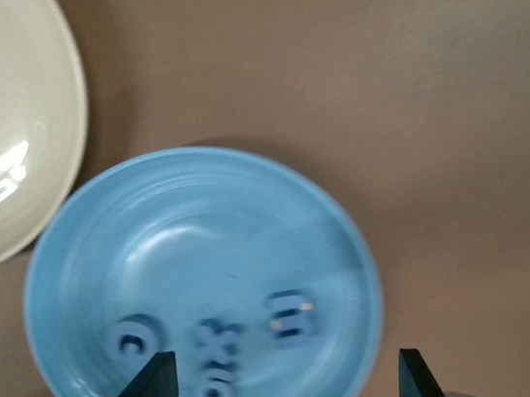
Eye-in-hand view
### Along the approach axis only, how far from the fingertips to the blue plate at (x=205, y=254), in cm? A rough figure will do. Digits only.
7

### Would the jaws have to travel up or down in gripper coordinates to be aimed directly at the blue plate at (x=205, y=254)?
up

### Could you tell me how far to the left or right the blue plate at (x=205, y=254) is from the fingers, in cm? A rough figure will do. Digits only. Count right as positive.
-5

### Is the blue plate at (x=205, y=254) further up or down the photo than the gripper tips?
up

